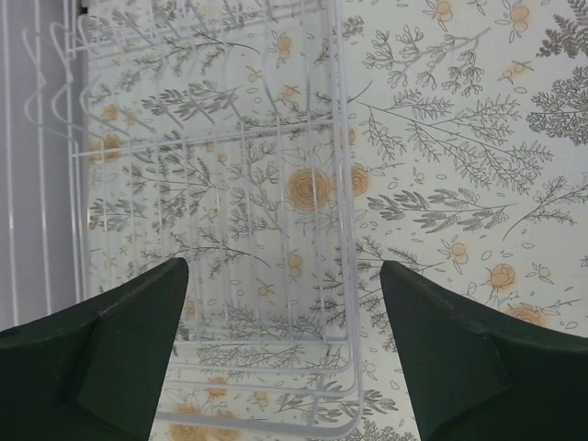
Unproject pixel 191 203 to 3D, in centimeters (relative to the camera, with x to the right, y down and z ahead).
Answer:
(-9.5, -2.0, 35.9)

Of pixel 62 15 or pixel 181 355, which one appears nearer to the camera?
pixel 181 355

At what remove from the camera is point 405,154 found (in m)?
0.306

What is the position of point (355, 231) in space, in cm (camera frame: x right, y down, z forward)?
(6.0, 0.7, 31.7)

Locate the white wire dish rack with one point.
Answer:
(211, 184)

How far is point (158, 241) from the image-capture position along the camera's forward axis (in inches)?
14.54

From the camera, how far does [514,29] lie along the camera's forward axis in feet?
0.934

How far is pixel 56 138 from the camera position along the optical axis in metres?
0.400

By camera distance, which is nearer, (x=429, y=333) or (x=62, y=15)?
(x=429, y=333)

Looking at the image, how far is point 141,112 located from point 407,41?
0.878 feet

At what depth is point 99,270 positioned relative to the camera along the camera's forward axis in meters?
0.389

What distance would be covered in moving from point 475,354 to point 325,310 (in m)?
0.252

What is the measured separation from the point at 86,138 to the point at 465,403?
1.414 feet

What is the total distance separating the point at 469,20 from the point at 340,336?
288 mm

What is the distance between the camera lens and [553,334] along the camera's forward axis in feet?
0.251

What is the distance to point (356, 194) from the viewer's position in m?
0.317

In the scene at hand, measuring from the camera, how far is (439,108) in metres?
0.299

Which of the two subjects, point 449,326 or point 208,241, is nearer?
point 449,326
